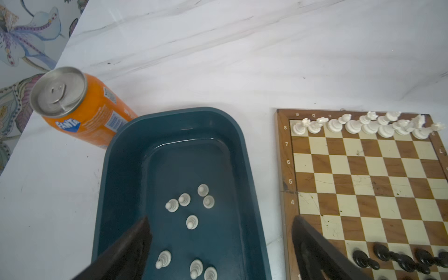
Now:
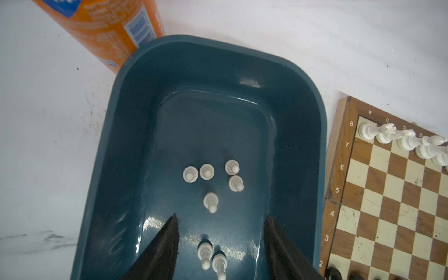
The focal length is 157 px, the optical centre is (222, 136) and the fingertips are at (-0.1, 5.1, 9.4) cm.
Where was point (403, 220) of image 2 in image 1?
[359, 189]
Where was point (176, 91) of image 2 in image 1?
[151, 149]
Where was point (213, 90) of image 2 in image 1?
[177, 139]
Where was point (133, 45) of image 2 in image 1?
[113, 132]
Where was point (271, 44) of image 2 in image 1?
[212, 95]
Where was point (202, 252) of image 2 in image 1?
[193, 267]
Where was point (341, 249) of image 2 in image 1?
[311, 231]
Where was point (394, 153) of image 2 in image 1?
[329, 137]
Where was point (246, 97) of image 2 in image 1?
[202, 136]
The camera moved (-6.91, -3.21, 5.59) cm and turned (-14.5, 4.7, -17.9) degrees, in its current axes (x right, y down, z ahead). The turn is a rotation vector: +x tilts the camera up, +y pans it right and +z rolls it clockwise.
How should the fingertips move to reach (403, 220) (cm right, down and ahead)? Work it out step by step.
In image 1: (359, 189)
Lens distortion: small
With the camera's turn undone = (359, 189) rotated by (14.5, -4.7, 17.9) degrees = (315, 178)
Disparity in x = 315 - 403 = -88 px
Pixels from centre = 315 - 222 = 93 px
Depth = (focal length · move right - pixels from centre · move ahead) / disparity = (157 · (-6.91) - 93 · 5.59) / (-88) = (-1084.87 - 519.87) / (-88) = -1604.74 / (-88) = 18.2 cm
Right of the camera ≈ 21.0 cm
Down from the camera ≈ 9.1 cm
Offset = (right, down, depth) - fingertips = (21.0, 9.1, 18.2) - (-0.1, 5.1, 9.4) = (21.1, 4.0, 8.8) cm
Is that point where the fingertips would close? no
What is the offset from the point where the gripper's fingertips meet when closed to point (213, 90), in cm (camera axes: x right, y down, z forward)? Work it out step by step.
In image 1: (177, 139)
Lens distortion: small
With the camera's turn undone = (177, 139) rotated by (14.5, -4.7, 17.9) degrees = (169, 81)
Disparity in x = 169 - 213 = -44 px
Pixels from centre = 169 - 222 = -53 px
Depth = (focal length · move right - pixels from centre · move ahead) / disparity = (157 · (-6.91) - (-53) · 5.59) / (-44) = (-1084.87 - (-296.27)) / (-44) = -788.6 / (-44) = 17.9 cm
Right of the camera ≈ -0.9 cm
Down from the camera ≈ -4.8 cm
Offset = (right, down, depth) - fingertips = (-0.9, -4.8, 17.9) - (-0.1, 5.1, 9.4) = (-0.8, -9.9, 8.5) cm
Is that point where the fingertips would close? no
